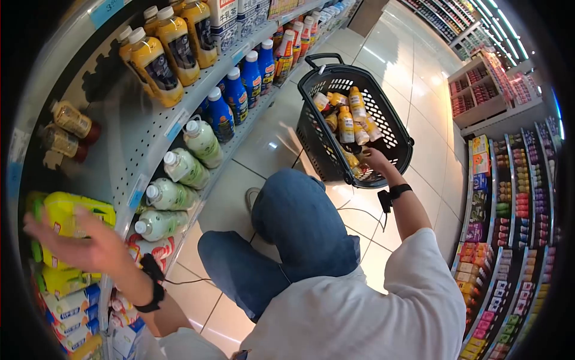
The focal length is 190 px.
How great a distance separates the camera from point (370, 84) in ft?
2.103

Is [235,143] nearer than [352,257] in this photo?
No

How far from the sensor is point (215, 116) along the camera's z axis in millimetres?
510

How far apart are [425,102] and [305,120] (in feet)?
4.529

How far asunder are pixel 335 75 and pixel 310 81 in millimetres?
164

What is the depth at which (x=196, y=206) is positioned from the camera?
2.093 ft

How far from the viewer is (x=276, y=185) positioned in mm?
376

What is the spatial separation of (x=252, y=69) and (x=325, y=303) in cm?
66.2

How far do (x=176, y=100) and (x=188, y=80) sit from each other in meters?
0.054

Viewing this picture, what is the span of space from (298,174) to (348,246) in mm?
228

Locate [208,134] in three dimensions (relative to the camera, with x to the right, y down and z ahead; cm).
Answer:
(-21.2, -14.1, 45.1)

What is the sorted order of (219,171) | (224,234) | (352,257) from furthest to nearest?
(219,171), (224,234), (352,257)

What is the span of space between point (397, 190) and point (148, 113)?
661 mm

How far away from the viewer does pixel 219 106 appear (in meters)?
0.481

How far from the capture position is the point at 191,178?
0.484m

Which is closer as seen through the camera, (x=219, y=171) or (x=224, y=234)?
(x=224, y=234)

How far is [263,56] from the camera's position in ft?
1.740

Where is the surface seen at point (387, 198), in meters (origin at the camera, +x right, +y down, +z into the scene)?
(0.291, 0.035, 0.479)

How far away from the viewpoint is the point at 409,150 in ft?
2.020

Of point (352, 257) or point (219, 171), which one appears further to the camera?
point (219, 171)

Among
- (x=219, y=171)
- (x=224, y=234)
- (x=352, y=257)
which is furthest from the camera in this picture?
(x=219, y=171)

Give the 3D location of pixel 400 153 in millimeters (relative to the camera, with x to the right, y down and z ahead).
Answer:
(470, -138, 656)

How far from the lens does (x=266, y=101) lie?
75.8 centimetres
